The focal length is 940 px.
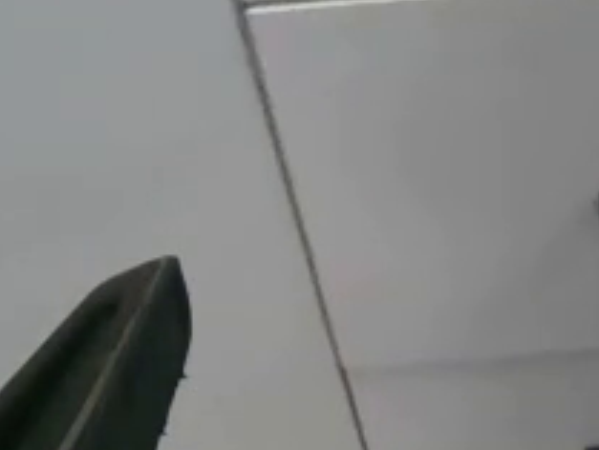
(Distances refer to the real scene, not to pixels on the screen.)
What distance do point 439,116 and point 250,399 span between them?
23.4 centimetres

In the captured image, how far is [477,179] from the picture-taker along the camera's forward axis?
1.394 feet

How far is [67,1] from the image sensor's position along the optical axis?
1.259 feet

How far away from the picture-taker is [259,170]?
0.435 m

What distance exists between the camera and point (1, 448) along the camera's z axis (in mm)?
97

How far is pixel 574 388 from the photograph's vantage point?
52.9 centimetres

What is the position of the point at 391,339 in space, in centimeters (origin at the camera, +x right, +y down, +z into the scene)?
(5.0, 6.3, 51.1)

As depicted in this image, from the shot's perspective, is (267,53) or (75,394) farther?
(267,53)

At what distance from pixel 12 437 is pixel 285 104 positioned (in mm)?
317

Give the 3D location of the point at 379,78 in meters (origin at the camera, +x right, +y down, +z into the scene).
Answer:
(0.034, -0.059, 0.393)

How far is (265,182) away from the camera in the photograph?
17.25 inches

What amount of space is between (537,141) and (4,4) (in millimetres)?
217

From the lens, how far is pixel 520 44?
1.233ft

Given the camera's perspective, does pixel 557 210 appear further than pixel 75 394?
Yes

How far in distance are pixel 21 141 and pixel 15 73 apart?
36mm

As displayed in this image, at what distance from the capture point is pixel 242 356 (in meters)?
0.531

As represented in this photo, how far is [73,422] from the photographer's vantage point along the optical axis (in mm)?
99

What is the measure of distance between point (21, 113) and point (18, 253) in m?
0.089

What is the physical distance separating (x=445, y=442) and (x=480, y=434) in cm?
2.4

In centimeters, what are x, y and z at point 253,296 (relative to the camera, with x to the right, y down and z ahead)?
(-2.2, 3.8, 49.5)
